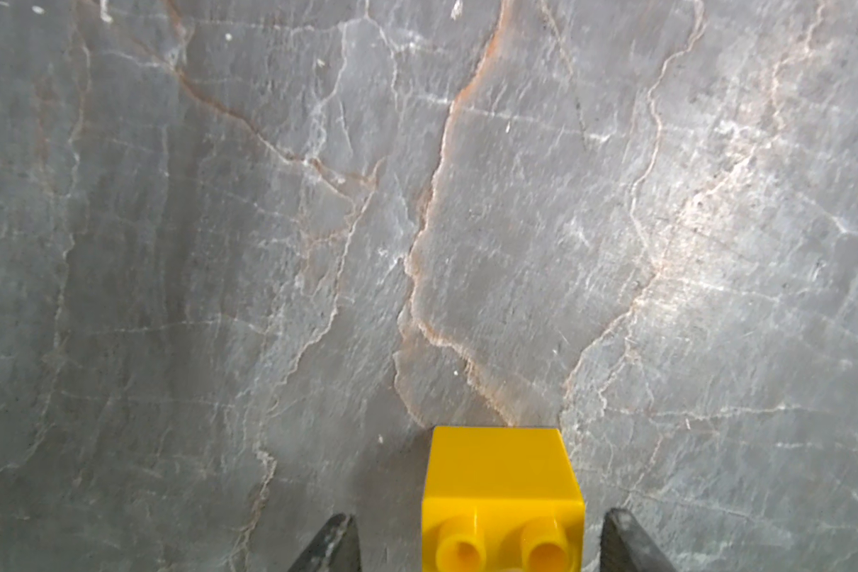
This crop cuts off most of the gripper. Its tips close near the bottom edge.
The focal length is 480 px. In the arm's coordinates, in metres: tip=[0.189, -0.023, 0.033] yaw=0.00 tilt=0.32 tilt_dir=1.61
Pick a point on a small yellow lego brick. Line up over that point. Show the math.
Small yellow lego brick: at (498, 506)
Going straight down, the gripper lands at: (477, 545)
Gap right in the picture ≈ 0.004 m
Gap up in the picture ≈ 0.011 m
Picture right, in the arm's axes = (cos(yaw), sin(yaw)) = (cos(0.00), sin(0.00)) = (1.000, 0.000)
Picture up, in the arm's axes = (-sin(yaw), cos(yaw)) = (0.000, 1.000)
Move = gap right × picture right + gap up × picture up = 0.004 × (1.000, 0.000) + 0.011 × (0.000, 1.000) = (0.004, 0.011) m
Goal = tip + move = (0.189, -0.023) + (0.004, 0.011) = (0.193, -0.012) m
Length of the move = √(0.004² + 0.011²) = 0.012 m
Lined up before the move (within 0.02 m)? 0.012 < 0.02, so yes
